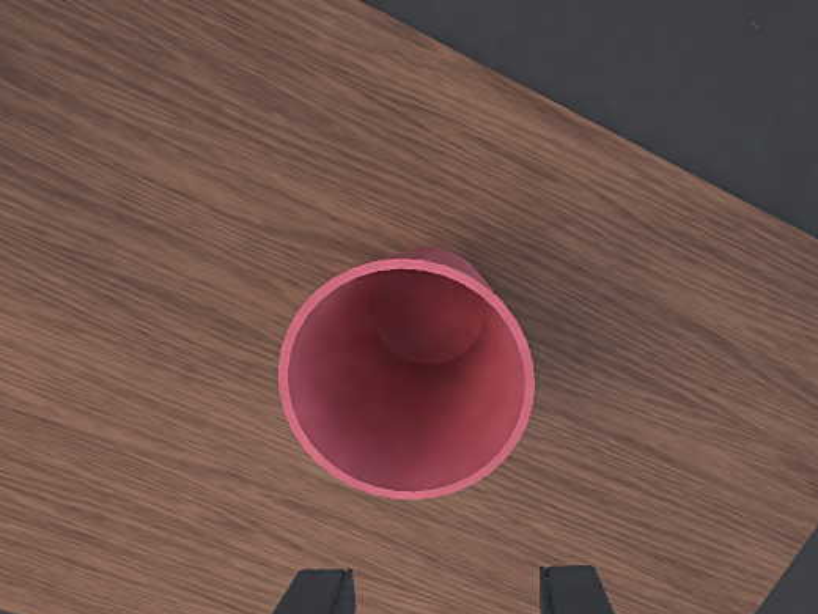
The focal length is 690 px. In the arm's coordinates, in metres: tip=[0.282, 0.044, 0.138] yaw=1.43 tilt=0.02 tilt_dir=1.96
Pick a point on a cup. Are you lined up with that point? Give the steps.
Cup: pixel (406, 375)
Going straight down, the gripper lands at: (464, 321)
Offset right in the image ≈ -0.026 m
Offset up in the image ≈ -0.021 m
Image right, in the arm's axes = (cos(yaw), sin(yaw)) = (cos(1.43), sin(1.43)) = (0.140, 0.990)
Image up, in the arm's axes = (-sin(yaw), cos(yaw)) = (-0.990, 0.140)
Move = offset right × image right + offset up × image up = -0.026 × (0.140, 0.990) + (-0.021) × (-0.990, 0.140) = (0.017, -0.029) m
Target = tip + move = (0.282, 0.044) + (0.017, -0.029) = (0.299, 0.015) m
Distance to move = √(0.017² + (-0.029)²) = 0.034 m
Lined up (within 0.02 m)? 0.034 ≥ 0.02, so no
